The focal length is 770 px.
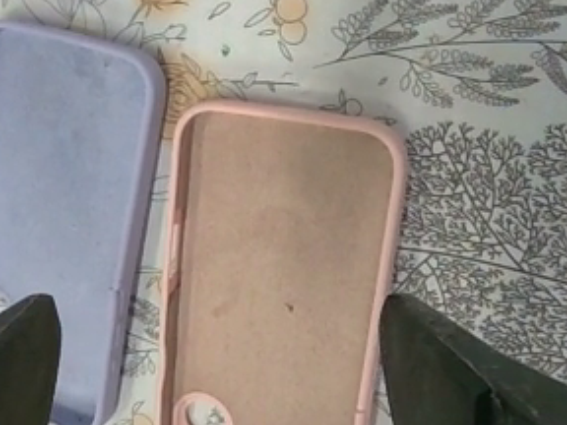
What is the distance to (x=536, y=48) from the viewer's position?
0.724 ft

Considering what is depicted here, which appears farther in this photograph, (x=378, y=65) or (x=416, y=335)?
(x=378, y=65)

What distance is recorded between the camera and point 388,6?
231 mm

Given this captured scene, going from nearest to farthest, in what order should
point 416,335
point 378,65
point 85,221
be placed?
point 416,335
point 378,65
point 85,221

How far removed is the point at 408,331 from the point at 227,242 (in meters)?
0.138

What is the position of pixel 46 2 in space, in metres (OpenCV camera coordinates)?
(-0.085, -0.075, 0.269)

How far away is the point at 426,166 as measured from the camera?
0.781 ft

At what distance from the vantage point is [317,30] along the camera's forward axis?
240 mm

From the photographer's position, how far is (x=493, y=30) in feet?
0.732

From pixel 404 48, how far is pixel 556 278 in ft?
0.266

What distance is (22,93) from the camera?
0.276m

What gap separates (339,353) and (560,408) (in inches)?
6.62

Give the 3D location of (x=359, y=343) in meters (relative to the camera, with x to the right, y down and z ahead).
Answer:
(0.024, 0.043, 0.253)

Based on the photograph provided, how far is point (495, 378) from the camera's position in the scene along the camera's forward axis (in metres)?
0.100

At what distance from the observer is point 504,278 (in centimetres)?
23.8

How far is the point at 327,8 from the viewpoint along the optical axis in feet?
0.778

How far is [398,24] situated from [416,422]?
139 millimetres

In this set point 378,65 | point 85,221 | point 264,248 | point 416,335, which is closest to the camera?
point 416,335

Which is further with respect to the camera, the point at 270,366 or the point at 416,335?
the point at 270,366

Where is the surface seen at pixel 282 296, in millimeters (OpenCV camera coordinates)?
(-1, 28, 260)

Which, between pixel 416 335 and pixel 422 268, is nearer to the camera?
pixel 416 335

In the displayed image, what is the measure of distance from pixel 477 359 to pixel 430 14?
14.3 centimetres

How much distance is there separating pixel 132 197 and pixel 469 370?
17.8cm
